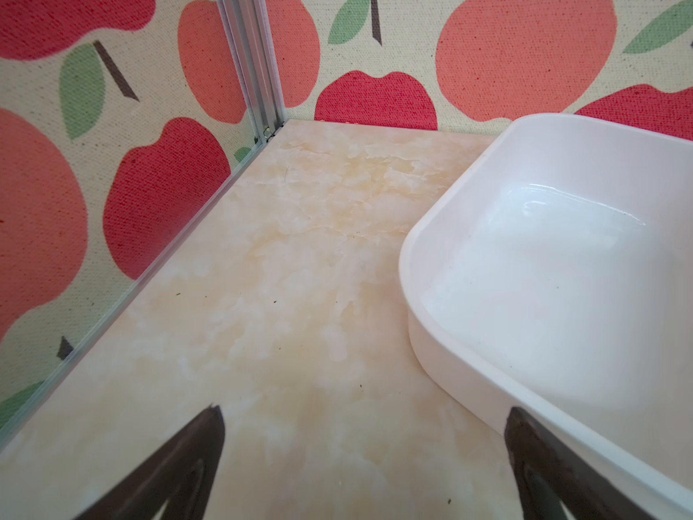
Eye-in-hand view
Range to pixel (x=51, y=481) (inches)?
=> 6.1
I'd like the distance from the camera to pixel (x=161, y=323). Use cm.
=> 20.9
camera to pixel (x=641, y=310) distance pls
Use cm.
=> 18.0
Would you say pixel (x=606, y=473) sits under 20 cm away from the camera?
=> Yes.
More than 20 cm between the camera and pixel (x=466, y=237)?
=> Yes.
